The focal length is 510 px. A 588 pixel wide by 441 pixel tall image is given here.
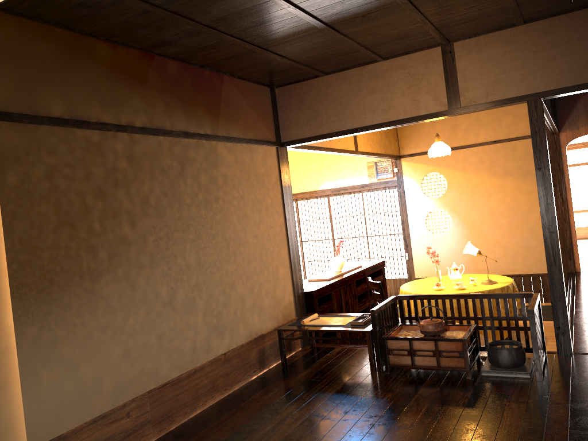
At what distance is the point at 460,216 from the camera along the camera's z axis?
805cm

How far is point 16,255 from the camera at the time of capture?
2629 millimetres

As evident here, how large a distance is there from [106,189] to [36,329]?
0.92 metres

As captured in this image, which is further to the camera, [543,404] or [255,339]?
[255,339]

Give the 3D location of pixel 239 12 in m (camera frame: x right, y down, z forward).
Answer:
(-0.33, -1.18, 3.12)

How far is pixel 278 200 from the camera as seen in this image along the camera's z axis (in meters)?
4.95

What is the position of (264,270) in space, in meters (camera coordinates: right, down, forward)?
(-0.27, 0.58, 4.61)

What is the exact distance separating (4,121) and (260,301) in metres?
2.56

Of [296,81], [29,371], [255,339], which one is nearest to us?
[29,371]

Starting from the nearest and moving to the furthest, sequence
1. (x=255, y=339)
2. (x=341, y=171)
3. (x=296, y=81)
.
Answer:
(x=255, y=339)
(x=296, y=81)
(x=341, y=171)

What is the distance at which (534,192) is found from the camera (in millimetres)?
7521

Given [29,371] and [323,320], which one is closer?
[29,371]

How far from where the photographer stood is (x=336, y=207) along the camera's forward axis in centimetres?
1136

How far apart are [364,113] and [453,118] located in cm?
390

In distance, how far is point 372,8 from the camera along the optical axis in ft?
10.8

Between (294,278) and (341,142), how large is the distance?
2.13 metres

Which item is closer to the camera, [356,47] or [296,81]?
[356,47]

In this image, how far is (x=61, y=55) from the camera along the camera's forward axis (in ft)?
9.82

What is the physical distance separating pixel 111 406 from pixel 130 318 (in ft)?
1.72

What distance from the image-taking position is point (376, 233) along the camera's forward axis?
1068 centimetres

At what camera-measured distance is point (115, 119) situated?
3.30m

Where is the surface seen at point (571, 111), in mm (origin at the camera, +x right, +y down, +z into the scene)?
(3944, -1336, 7231)

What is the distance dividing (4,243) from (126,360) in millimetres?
1037
